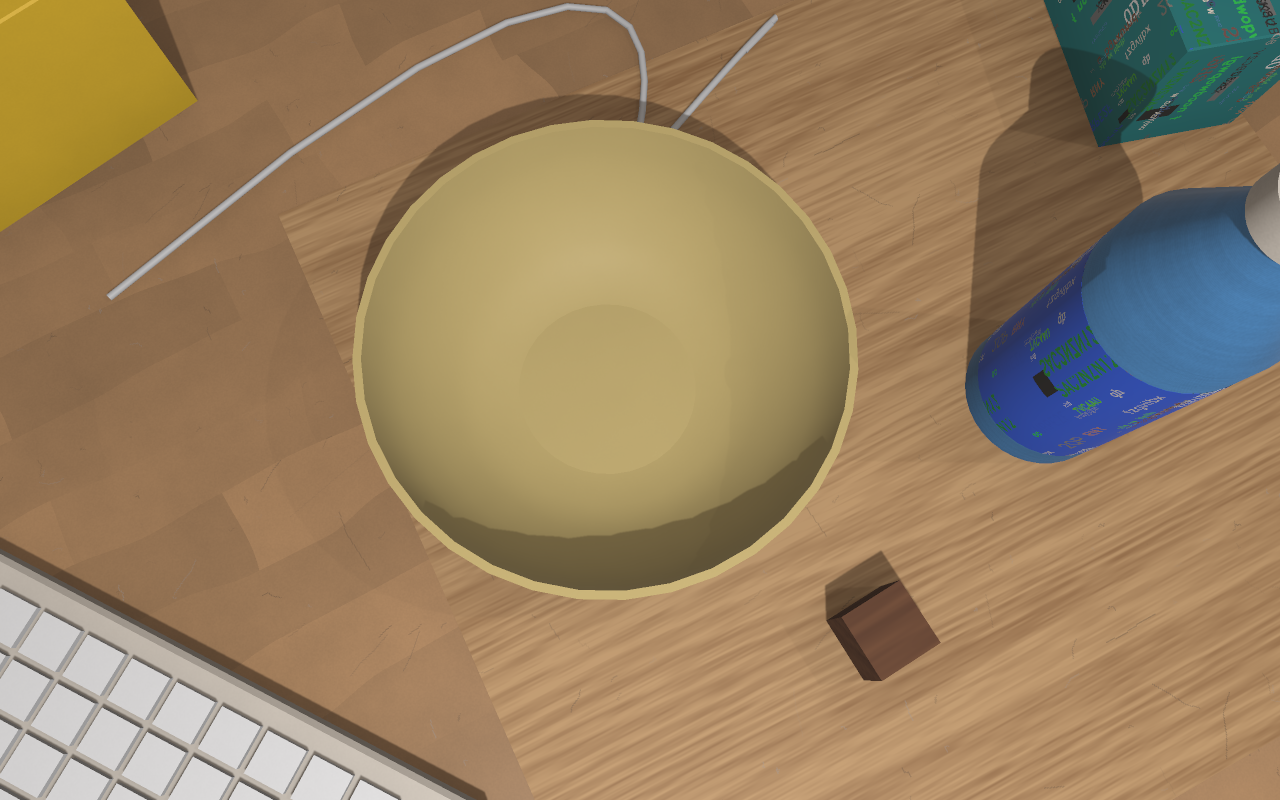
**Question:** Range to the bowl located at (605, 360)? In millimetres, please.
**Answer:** 404 mm.

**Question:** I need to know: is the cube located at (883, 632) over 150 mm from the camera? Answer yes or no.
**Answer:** Yes.

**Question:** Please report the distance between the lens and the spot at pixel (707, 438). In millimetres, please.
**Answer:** 394 mm.

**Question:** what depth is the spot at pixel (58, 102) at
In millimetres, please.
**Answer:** 384 mm.

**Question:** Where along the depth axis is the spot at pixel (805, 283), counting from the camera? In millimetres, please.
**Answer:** 374 mm.

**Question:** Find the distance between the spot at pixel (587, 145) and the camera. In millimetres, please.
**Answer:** 378 mm.

